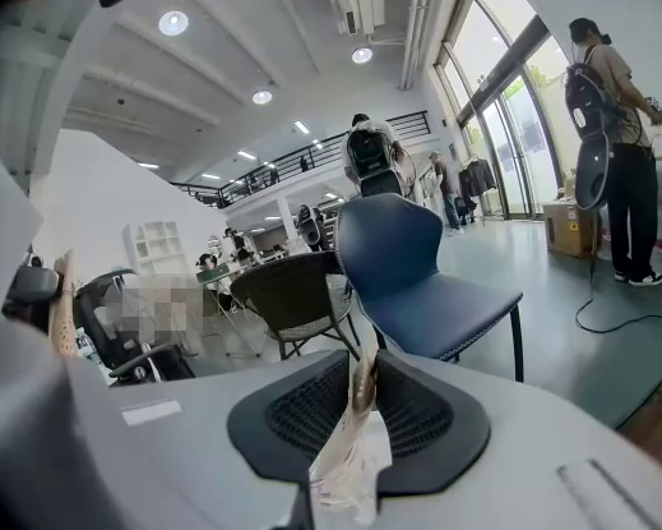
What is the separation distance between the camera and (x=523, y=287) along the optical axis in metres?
0.969

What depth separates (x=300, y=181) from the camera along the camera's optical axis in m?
5.670

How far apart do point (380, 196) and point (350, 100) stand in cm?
625.6

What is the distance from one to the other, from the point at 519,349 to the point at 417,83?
22.088 feet

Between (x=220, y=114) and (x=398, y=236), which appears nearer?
(x=398, y=236)

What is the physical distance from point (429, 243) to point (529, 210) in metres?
3.178

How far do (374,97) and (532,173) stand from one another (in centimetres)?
496.6

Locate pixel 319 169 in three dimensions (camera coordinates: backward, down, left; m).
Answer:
(-5.362, -2.804, 0.394)

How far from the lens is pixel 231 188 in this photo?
676.5 cm

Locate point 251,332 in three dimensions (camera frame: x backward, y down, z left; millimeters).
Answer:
(-1981, 714, 851)

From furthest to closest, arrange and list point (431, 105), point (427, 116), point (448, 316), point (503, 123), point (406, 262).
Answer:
point (427, 116), point (431, 105), point (503, 123), point (406, 262), point (448, 316)

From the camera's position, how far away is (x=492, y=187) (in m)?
2.703

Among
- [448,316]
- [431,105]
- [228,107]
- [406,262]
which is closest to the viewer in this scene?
[448,316]

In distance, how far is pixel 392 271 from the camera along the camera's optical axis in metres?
0.694

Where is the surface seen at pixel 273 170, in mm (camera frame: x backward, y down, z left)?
(-6259, -3217, 2049)

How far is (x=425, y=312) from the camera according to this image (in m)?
0.488

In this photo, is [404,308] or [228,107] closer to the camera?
[404,308]

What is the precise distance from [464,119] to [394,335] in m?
4.942

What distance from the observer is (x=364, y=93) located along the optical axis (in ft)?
15.214

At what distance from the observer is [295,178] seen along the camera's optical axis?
5604mm

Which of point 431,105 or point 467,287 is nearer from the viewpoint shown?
point 467,287

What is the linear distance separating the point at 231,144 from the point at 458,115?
7.280 m

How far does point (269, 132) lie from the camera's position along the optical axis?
5.879 meters
